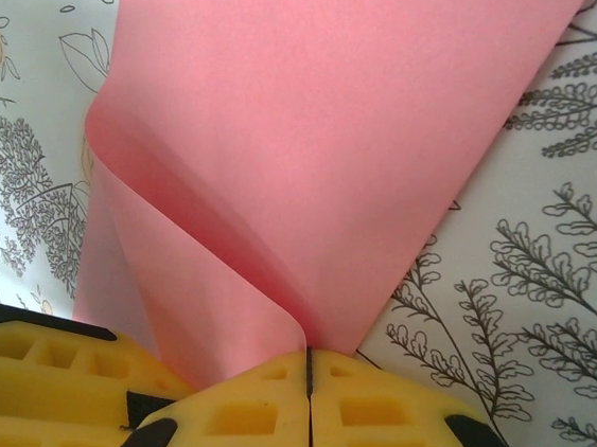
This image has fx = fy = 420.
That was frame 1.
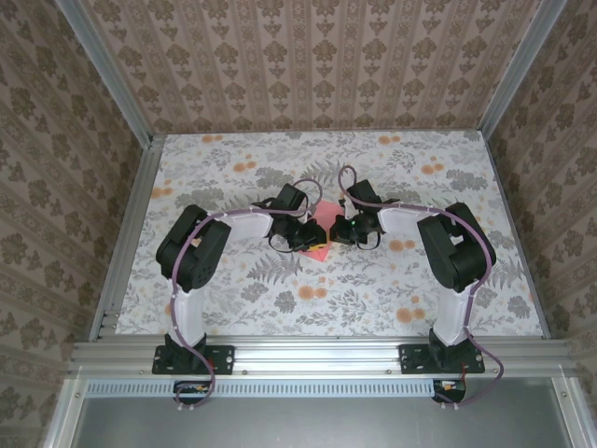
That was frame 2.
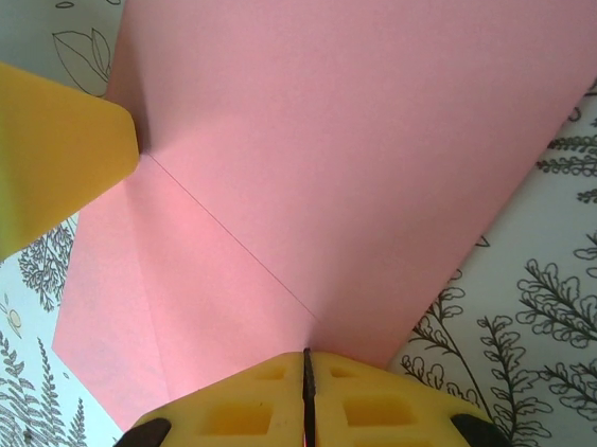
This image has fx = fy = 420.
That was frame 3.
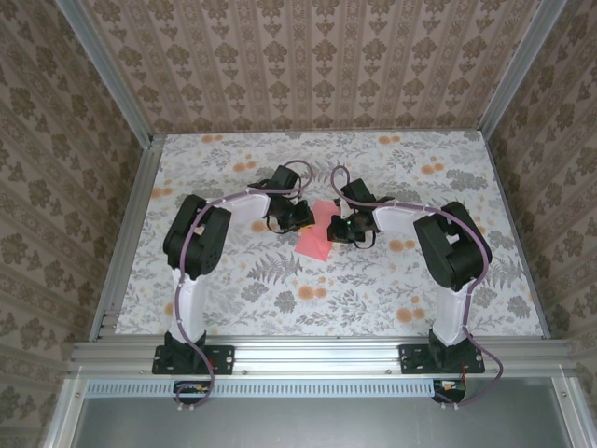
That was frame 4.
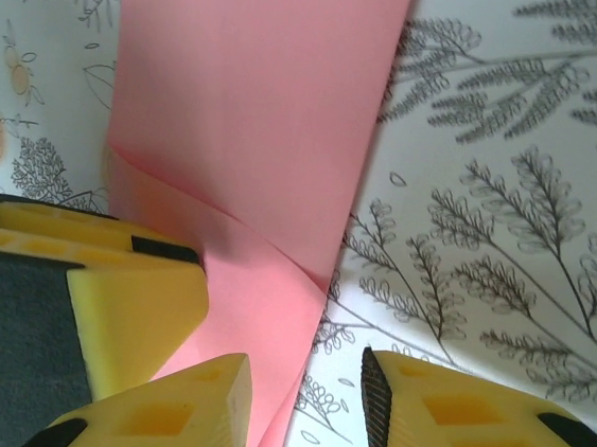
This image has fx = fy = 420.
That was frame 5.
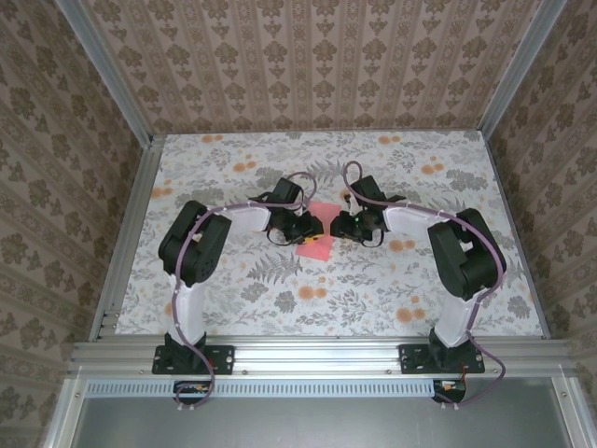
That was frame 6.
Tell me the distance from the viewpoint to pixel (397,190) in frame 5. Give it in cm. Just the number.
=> 9.8
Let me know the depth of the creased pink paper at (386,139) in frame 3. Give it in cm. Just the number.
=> 7.3
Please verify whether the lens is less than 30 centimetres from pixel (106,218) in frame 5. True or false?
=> true
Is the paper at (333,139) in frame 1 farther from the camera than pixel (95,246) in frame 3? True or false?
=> false
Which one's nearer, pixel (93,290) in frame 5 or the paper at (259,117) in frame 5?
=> pixel (93,290) in frame 5
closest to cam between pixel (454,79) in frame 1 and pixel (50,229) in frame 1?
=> pixel (454,79) in frame 1
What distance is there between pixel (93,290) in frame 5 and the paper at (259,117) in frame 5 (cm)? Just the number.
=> 6.0
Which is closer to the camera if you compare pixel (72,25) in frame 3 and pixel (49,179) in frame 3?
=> pixel (49,179) in frame 3
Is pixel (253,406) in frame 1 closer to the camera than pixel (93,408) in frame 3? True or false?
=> true
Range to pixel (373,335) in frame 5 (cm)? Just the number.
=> 11.1
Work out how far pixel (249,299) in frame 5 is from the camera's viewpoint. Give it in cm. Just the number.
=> 13.0
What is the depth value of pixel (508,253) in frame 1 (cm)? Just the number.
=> 6.6
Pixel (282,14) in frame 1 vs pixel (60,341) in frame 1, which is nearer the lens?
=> pixel (282,14) in frame 1
